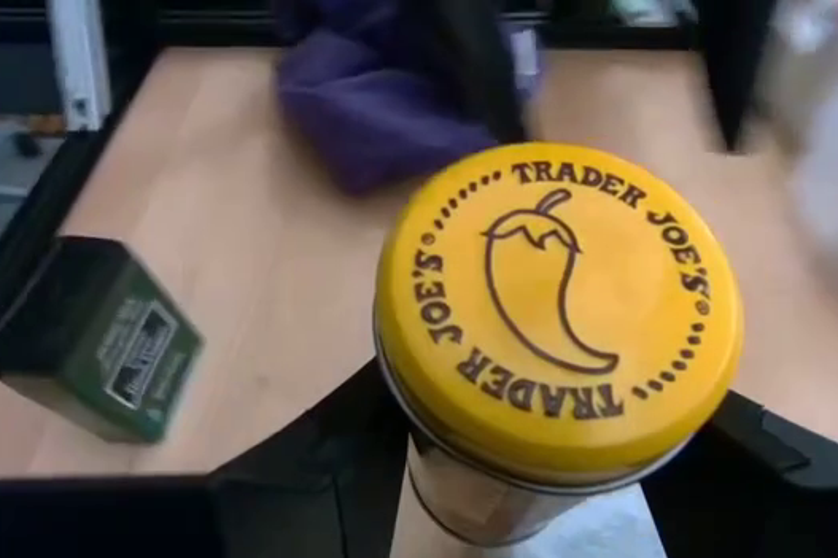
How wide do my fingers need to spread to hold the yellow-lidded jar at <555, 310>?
Approximately 4.8 centimetres.
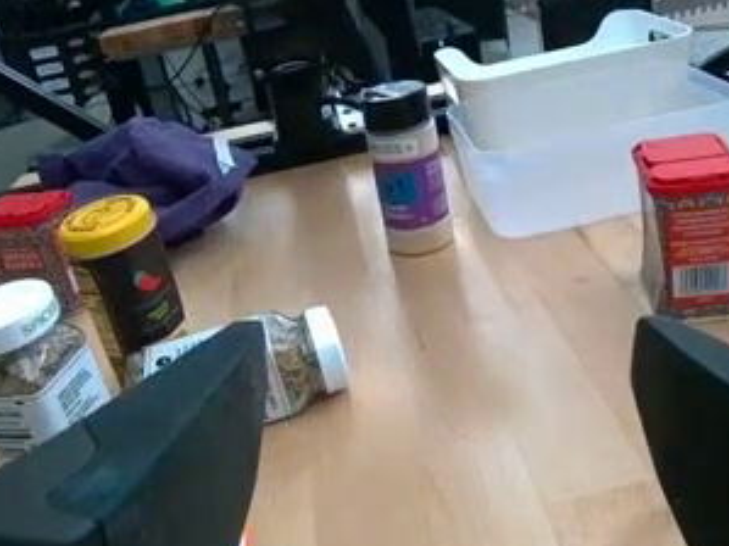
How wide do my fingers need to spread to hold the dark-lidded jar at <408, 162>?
Approximately 4.8 centimetres.
